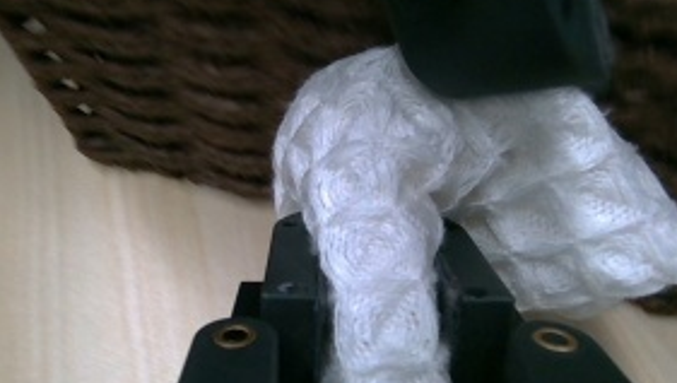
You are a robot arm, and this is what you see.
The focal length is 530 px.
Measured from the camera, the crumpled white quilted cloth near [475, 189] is eighty-nine millimetres away.
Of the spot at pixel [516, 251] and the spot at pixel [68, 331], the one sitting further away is the spot at pixel [68, 331].
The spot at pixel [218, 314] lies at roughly one hundred fifty-four millimetres from the camera.
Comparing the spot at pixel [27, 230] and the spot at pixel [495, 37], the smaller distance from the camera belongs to the spot at pixel [495, 37].
